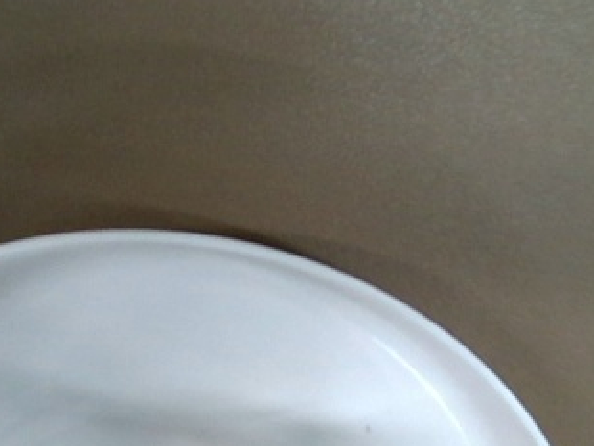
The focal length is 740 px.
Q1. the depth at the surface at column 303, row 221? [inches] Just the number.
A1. 5.8

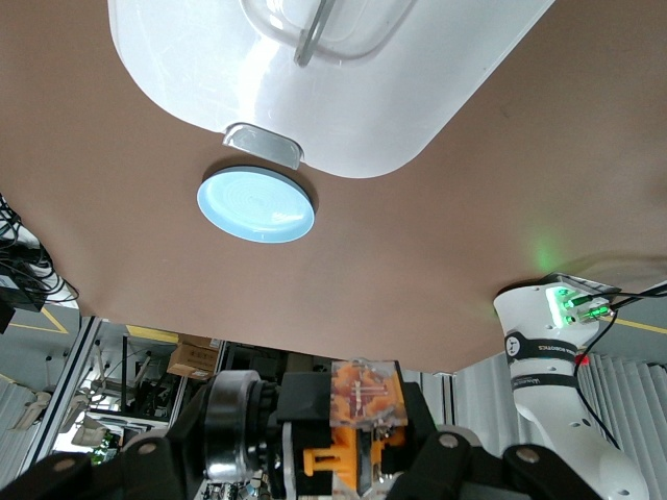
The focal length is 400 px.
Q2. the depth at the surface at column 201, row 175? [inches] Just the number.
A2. 23.9

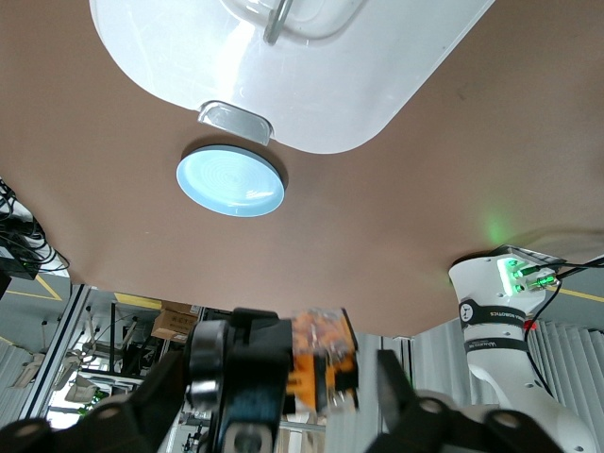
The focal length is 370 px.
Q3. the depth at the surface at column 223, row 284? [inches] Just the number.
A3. 42.6

